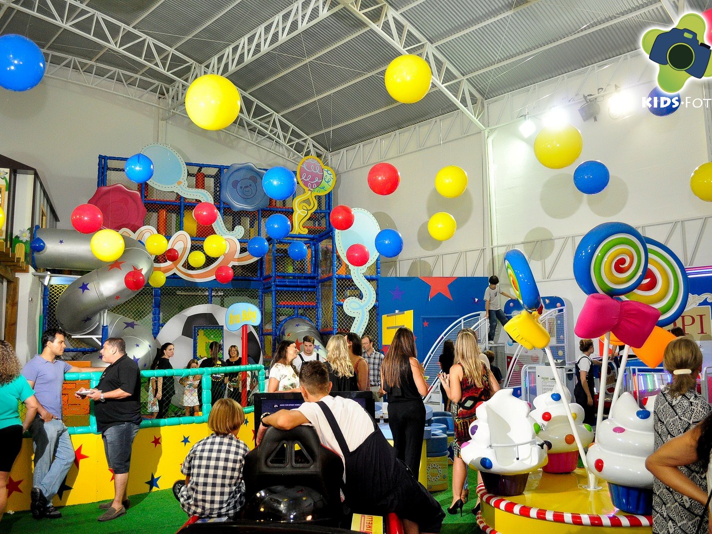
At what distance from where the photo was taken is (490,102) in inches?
533

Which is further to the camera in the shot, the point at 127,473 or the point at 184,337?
the point at 184,337

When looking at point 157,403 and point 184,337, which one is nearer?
point 157,403

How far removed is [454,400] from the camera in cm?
474

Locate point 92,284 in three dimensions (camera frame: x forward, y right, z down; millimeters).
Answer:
(9650, -4156, 277)

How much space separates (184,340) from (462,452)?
398 inches

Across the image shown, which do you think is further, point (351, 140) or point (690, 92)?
point (351, 140)

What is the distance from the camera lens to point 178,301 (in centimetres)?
1516

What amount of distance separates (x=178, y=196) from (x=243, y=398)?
9.12 metres

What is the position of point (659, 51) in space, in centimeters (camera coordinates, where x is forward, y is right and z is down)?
(780, 379, -269)

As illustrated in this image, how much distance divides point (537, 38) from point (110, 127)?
985 cm

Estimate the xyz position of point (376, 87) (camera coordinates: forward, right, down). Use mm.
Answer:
(13880, 460, -4036)

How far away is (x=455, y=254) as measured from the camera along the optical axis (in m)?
14.1

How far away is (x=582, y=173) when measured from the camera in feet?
31.2

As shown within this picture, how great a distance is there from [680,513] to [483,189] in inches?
453

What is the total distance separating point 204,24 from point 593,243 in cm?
1070

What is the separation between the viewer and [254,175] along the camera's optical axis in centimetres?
1473

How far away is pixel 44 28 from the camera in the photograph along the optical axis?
12719mm

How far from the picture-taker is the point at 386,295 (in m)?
12.3

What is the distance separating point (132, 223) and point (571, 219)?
29.2 feet

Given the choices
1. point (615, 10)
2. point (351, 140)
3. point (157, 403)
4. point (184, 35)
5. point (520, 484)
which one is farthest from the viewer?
point (351, 140)

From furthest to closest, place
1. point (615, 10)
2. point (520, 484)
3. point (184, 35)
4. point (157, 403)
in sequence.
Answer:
point (184, 35) → point (615, 10) → point (157, 403) → point (520, 484)

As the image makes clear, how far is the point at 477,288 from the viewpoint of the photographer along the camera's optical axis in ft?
41.4
